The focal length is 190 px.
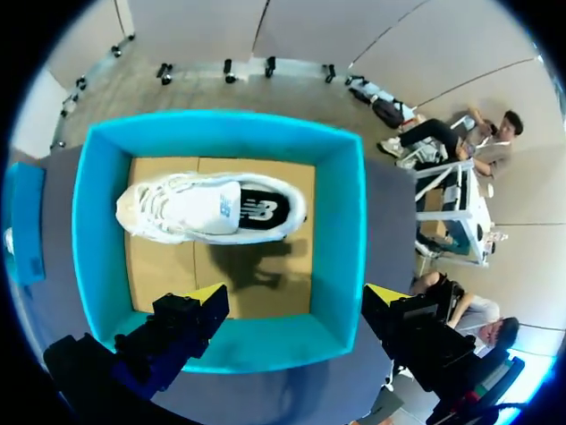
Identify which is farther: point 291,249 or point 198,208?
point 291,249

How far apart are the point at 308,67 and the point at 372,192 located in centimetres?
146.7

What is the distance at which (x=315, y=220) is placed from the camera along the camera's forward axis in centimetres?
33.5

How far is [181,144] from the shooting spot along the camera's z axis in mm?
238

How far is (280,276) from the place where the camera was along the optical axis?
1.044 feet

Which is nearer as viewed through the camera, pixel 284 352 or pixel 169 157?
pixel 284 352

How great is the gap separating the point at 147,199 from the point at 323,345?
304mm

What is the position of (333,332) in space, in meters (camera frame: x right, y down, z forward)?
(0.076, 0.184, 0.239)

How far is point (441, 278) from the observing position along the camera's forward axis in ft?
2.70

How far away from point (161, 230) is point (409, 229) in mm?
526

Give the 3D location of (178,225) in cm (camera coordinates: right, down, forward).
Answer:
(-12.4, 1.5, 19.9)

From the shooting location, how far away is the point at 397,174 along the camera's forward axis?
41.7 centimetres

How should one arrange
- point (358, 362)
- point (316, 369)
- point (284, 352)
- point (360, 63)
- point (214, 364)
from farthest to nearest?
point (360, 63) → point (358, 362) → point (316, 369) → point (284, 352) → point (214, 364)

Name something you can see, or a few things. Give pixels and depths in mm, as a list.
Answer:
- shoe (212, 208): 213 mm

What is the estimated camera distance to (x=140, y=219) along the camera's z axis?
182mm

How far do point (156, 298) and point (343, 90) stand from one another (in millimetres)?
1774

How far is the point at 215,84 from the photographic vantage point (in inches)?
41.23

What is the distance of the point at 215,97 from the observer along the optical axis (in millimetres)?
1041
